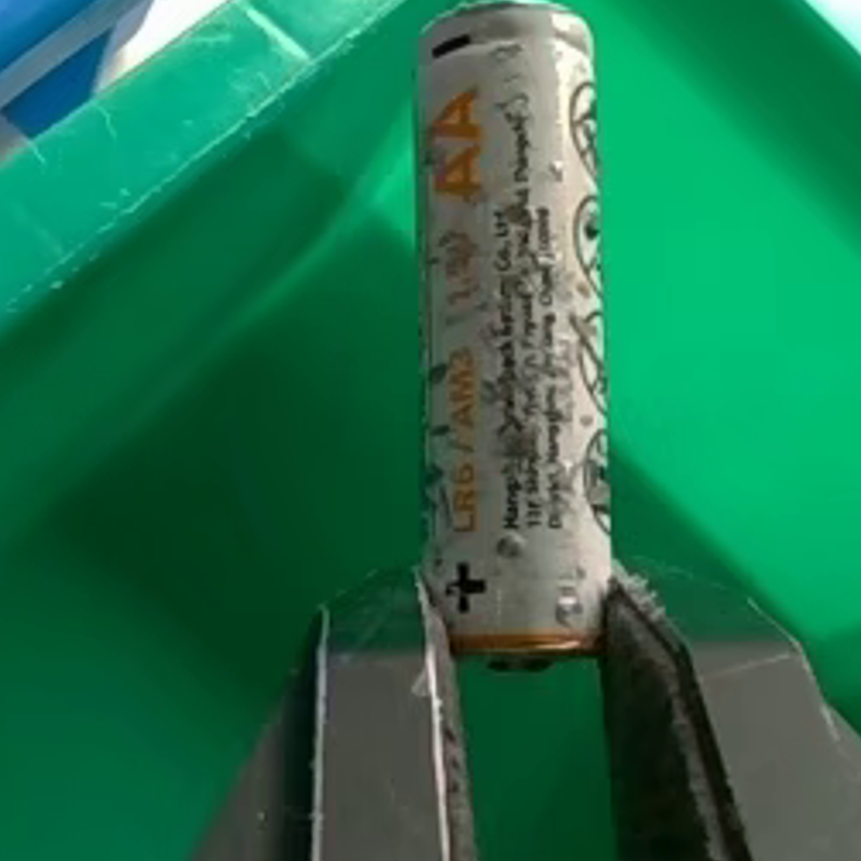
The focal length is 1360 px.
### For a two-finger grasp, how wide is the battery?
approximately 1.4 centimeters

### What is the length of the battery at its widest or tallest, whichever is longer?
approximately 5.2 centimeters

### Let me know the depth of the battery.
approximately 10.0 centimeters

